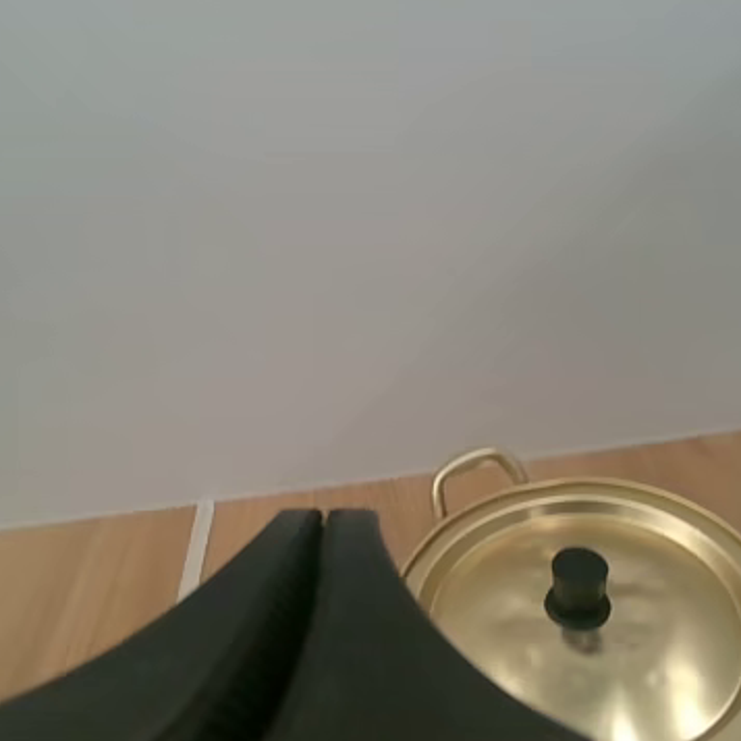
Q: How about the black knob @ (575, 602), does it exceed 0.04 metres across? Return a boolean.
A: false
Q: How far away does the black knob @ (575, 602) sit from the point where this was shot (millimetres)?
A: 315 millimetres
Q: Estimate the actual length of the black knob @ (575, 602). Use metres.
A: 0.030 metres
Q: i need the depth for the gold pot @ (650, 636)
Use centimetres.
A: 31.1 centimetres
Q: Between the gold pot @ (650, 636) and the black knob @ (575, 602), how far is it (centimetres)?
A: 3.1 centimetres
